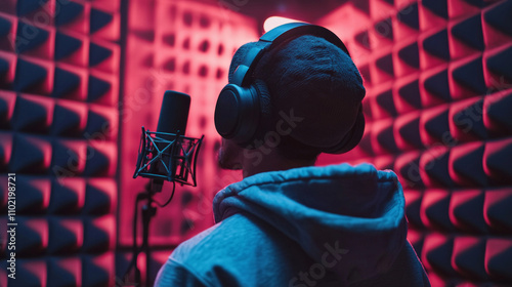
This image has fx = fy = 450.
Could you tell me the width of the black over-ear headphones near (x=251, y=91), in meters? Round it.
About 0.17 m

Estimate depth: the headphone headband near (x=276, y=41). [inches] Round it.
About 23 in

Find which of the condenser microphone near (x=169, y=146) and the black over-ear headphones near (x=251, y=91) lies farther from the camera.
The condenser microphone

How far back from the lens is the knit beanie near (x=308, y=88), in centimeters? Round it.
About 53 cm

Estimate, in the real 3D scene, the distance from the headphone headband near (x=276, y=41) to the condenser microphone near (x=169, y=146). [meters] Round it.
About 0.34 m

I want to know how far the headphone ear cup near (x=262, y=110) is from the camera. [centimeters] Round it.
About 58 cm

